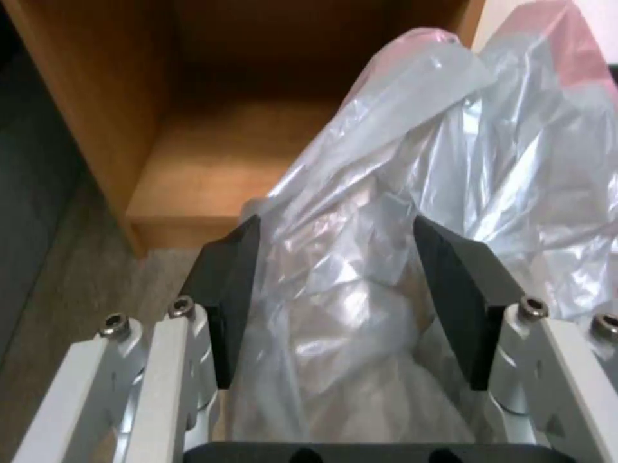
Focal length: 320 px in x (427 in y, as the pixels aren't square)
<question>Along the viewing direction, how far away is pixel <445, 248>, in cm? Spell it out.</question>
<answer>Ten centimetres.</answer>
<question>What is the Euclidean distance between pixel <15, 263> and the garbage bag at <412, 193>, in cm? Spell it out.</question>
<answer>Forty-nine centimetres.</answer>
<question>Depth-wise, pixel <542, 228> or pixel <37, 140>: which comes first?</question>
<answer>Pixel <542, 228>.</answer>
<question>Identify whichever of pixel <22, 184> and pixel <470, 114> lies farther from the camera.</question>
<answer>Pixel <22, 184>.</answer>
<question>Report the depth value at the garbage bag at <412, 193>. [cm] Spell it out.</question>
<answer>Thirteen centimetres.</answer>
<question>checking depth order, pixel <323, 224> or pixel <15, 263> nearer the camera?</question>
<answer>Pixel <323, 224>.</answer>
